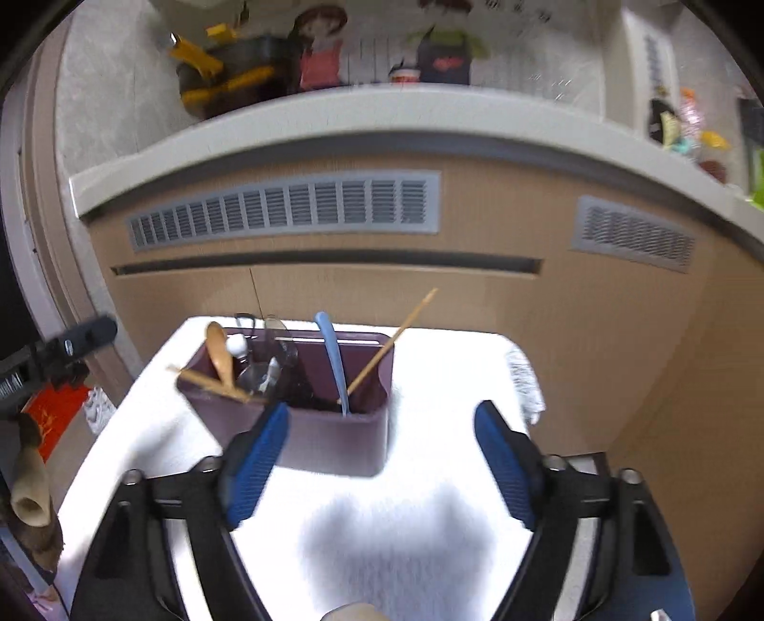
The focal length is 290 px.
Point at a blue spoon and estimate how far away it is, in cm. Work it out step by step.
Location: (324, 324)
Endpoints: (320, 311), (348, 406)
Span in pixels = sqrt((348 - 320)**2 + (406 - 311)**2) = 99 px
Real span ~ 8.6 cm
Distance from the camera = focal length * real span / span in pixels = 290 * 8.6 / 99 = 25.2 cm
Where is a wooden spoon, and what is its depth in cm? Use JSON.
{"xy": [216, 339], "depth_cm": 25.5}
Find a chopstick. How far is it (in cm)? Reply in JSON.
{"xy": [356, 382], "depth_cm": 24.9}
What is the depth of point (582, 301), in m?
0.388
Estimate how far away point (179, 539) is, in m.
0.173
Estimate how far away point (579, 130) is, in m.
0.234
